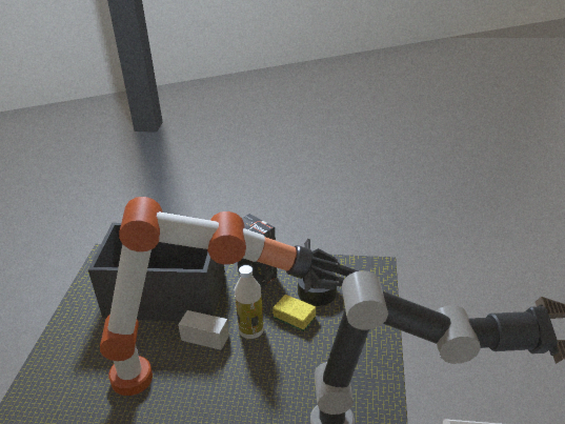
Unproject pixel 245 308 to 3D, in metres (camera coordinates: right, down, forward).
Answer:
(-0.089, 0.234, 1.379)

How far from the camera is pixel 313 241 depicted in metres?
2.99

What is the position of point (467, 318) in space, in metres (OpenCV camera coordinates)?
(0.330, 0.190, 1.032)

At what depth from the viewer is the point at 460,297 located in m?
2.62

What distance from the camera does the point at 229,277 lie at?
1.64m

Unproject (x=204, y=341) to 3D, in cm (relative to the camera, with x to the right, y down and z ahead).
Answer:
(-19.3, 32.1, 141.1)

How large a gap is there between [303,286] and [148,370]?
0.45m

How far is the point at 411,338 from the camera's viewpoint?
242.0 cm

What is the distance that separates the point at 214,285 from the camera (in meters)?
1.49

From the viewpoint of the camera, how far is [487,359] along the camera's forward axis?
231.6cm

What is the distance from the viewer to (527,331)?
1.01 m

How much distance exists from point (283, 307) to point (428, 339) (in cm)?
52.5

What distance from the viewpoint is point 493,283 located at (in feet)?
8.81

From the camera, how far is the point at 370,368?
1.35 m

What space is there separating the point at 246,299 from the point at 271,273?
25.0 centimetres

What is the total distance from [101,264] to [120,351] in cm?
32.3
